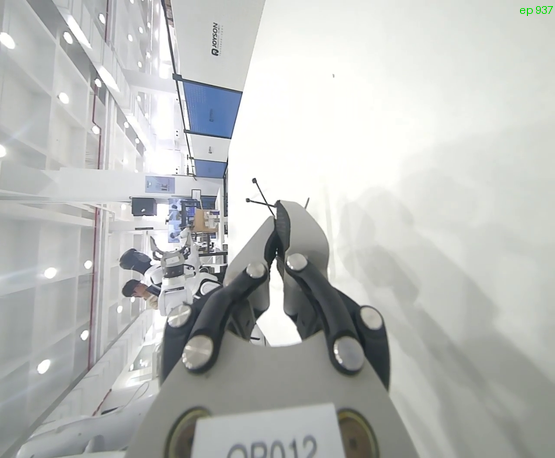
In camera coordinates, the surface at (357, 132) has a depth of 12.2 cm.
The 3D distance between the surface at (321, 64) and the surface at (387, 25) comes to 7.4 cm.
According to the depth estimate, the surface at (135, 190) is 338.0 cm from the camera.
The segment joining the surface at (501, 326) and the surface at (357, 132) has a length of 10.9 cm.
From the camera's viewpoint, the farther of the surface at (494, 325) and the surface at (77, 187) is the surface at (77, 187).
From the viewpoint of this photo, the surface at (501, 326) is 6.0 cm away.
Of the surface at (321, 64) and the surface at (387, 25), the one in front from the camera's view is the surface at (387, 25).
